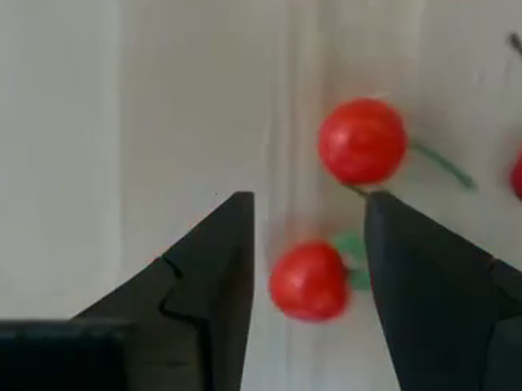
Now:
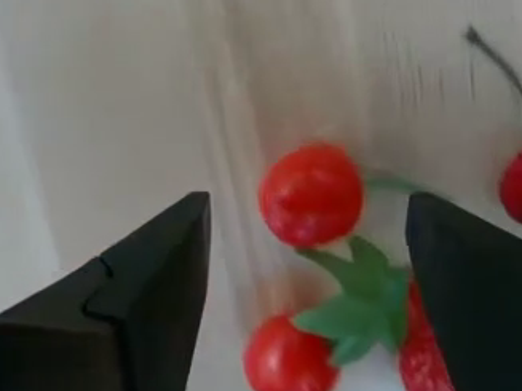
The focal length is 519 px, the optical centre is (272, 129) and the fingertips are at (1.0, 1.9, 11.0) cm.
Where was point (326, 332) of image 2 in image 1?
[347, 261]
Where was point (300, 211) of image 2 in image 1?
[351, 151]
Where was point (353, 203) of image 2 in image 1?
[397, 152]
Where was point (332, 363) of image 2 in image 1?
[350, 286]
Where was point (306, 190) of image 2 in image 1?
[359, 134]
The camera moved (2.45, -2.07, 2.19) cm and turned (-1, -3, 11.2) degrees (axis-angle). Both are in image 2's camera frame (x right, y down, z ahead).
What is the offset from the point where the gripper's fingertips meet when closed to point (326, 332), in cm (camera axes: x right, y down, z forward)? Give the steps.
In image 1: (347, 261)
Lens distortion: small
Corrected for the turn = (347, 261) rotated by (1, 3, -11.2) degrees = (398, 233)
Parallax in y = 233 - 332 = -99 px
Pixels from centre = 233 - 129 = 104 px
Depth = (focal length * move down - pixels from centre * move ahead) / parallax = (519 * (-2.07) - 104 * 2.19) / (-99) = (-1074.33 - 227.76) / (-99) = -1302.09 / (-99) = 13.2 cm
Right of the camera = (x - centre x) * depth / focal length = (326 - 272) * 13.2 / 519 = 1.4 cm
Down from the camera = (y - centre y) * depth / focal length = (332 - 129) * 13.2 / 519 = 5.2 cm
Offset = (right, down, depth) - fingertips = (1.4, 5.2, 13.2) - (1.0, 1.9, 11.0) = (0.4, 3.3, 2.2) cm
Between the fingers? no
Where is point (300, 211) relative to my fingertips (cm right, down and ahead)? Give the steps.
In image 1: (351, 151)
Lens distortion: small
Corrected for the turn = (351, 151) rotated by (1, 3, -11.2) degrees = (381, 124)
Parallax in y = 124 - 211 = -87 px
Pixels from centre = 124 - 129 = -5 px
Depth = (focal length * move down - pixels from centre * move ahead) / parallax = (519 * (-2.07) - (-5) * 2.19) / (-87) = (-1074.33 - (-10.95)) / (-87) = -1063.38 / (-87) = 12.2 cm
Right of the camera = (x - centre x) * depth / focal length = (300 - 272) * 12.2 / 519 = 0.7 cm
Down from the camera = (y - centre y) * depth / focal length = (211 - 129) * 12.2 / 519 = 1.9 cm
Offset = (right, down, depth) - fingertips = (0.7, 1.9, 12.2) - (1.0, 1.9, 11.0) = (-0.3, 0.0, 1.2) cm
Between the fingers? maybe
